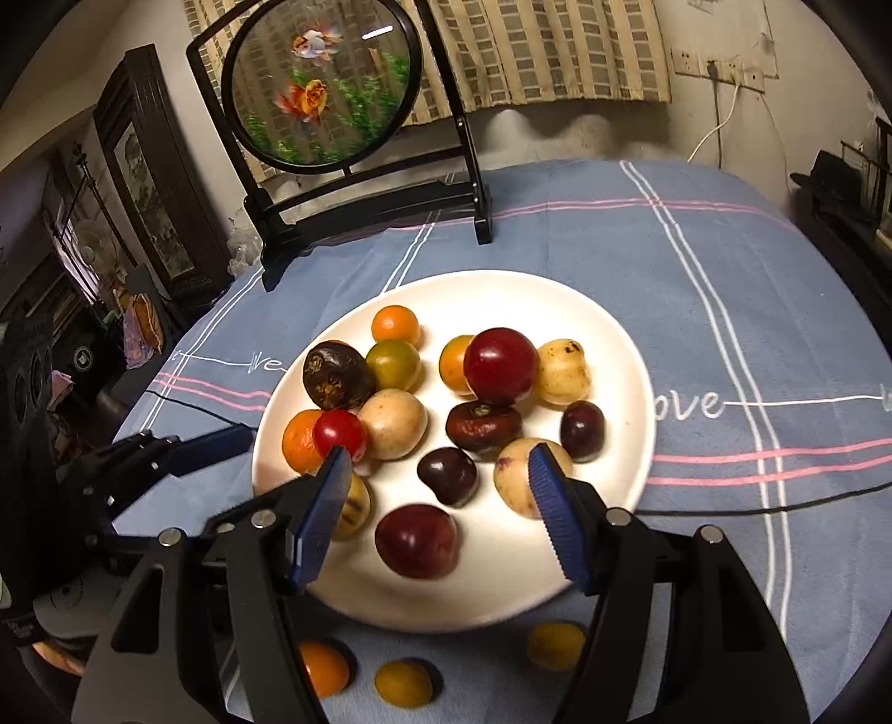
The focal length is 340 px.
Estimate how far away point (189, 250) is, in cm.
121.0
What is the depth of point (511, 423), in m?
0.169
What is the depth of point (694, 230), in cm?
26.9
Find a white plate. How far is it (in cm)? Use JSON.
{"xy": [506, 571], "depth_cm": 14.1}
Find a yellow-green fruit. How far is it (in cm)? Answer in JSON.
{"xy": [552, 644], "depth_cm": 10.2}
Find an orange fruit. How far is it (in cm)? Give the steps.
Pixel: (394, 323)
Edges: (372, 321), (419, 326)
Apparent span = sqrt((419 - 372)**2 + (326 - 321)**2) = 47 px
True span ~ 3.6 cm
Depth = focal length * true span / apparent span = 340 * 3.6 / 47 = 26.0 cm
